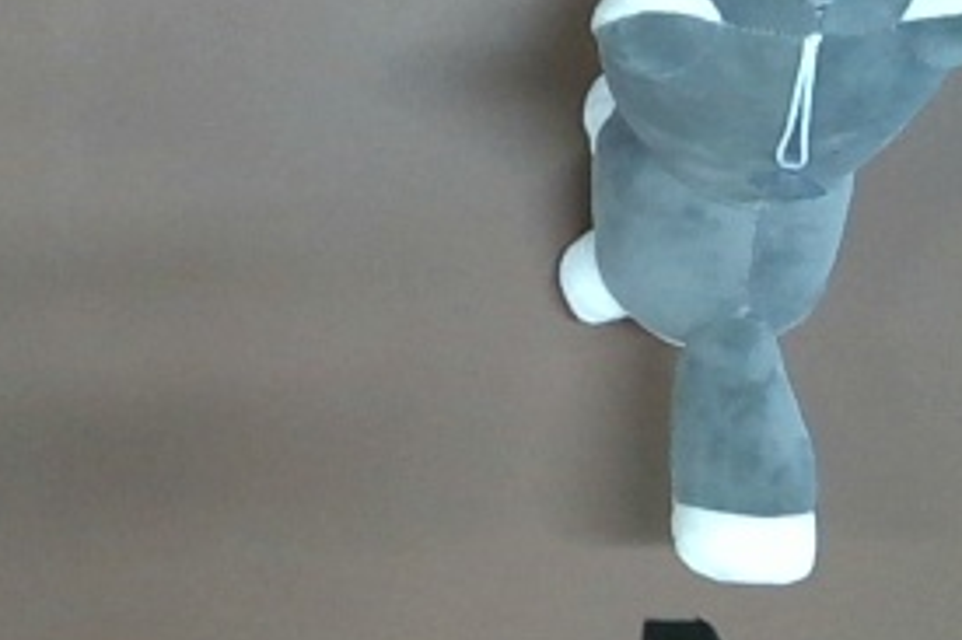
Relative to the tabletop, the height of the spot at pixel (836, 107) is 147 mm.
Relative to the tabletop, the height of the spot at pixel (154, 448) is 0 mm.
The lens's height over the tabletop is 600 mm.
